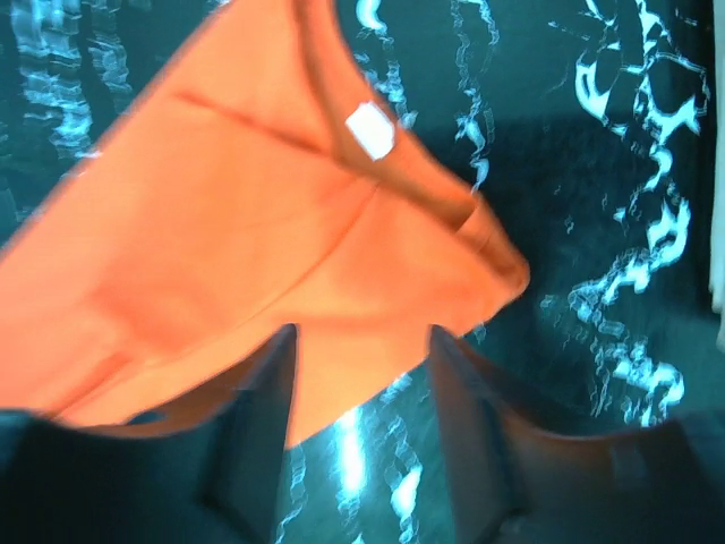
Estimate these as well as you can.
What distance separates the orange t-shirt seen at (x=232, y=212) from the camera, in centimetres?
25.5cm

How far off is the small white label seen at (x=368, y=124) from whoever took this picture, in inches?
9.0in

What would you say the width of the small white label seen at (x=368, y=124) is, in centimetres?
2.0cm

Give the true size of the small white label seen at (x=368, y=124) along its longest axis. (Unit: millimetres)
28mm

